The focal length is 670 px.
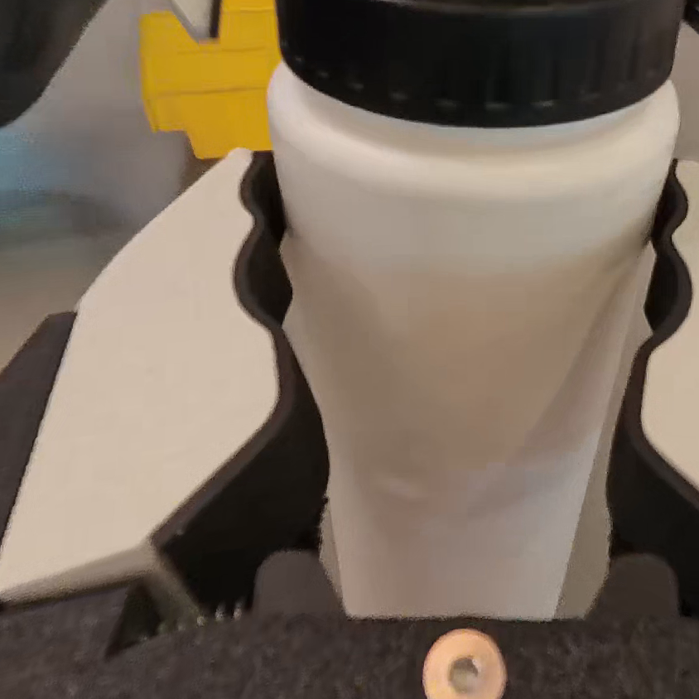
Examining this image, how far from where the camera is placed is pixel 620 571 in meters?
0.061

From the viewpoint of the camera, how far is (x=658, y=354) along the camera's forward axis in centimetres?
7.8

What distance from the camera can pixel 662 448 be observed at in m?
0.069

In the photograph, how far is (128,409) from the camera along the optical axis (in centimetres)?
8.2

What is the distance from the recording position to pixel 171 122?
40.8 centimetres

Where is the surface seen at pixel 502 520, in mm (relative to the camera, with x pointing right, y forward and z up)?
(34, 147, -34)

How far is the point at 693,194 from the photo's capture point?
0.101m

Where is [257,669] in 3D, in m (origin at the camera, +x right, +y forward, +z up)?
(-0.006, 0.057, -0.022)

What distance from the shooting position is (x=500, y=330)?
0.350ft

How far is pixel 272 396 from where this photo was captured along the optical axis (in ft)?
0.264

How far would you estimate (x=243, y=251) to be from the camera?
101 millimetres
